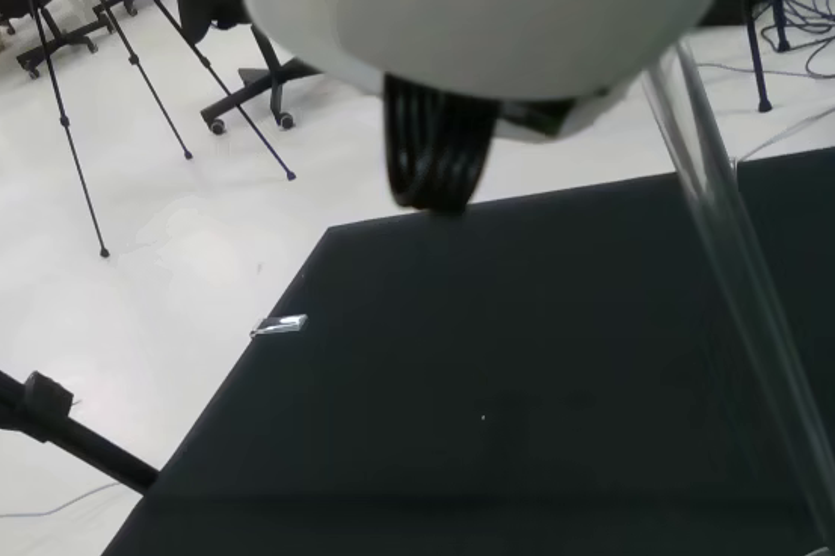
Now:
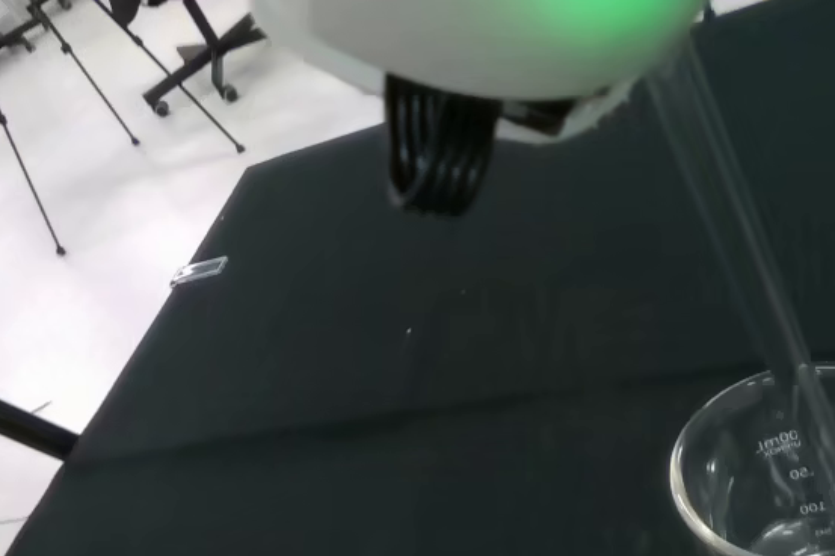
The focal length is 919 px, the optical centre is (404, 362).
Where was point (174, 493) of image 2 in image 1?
[250, 543]
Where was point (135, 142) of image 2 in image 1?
[188, 156]
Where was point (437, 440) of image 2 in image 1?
[506, 530]
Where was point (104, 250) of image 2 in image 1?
[148, 258]
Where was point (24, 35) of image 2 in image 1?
[88, 35]
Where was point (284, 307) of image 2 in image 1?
[361, 374]
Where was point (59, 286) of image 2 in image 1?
[100, 288]
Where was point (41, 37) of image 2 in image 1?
[104, 38]
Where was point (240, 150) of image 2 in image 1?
[291, 177]
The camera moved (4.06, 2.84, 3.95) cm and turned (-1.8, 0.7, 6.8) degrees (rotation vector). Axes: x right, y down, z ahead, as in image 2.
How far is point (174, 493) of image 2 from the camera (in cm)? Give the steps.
Match in image 1: (250, 543)
Lens distortion: small
Without the rotation = (250, 543) rotated by (1.8, -0.7, -6.8) degrees = (260, 531)
Shift in x = 260 - 174 = 86 px
Pixels from centre = 260 - 404 = -144 px
Depth = (focal length × move right - pixels from centre × move ahead) / shift = (919 × 4.06 - (-144) × 3.95) / 86 = (3731.14 - (-568.8)) / 86 = 4299.94 / 86 = 50.0 cm
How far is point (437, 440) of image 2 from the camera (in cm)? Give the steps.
Match in image 1: (506, 530)
Lens distortion: small
Without the rotation = (506, 530) rotated by (1.8, -0.7, -6.8) degrees = (512, 488)
Shift in x = 512 - 437 = 75 px
Pixels from centre = 512 - 404 = 108 px
Depth = (focal length × move right - pixels from centre × move ahead) / shift = (919 × 4.06 - 108 × 3.95) / 75 = (3731.14 - 426.6) / 75 = 3304.54 / 75 = 44.1 cm
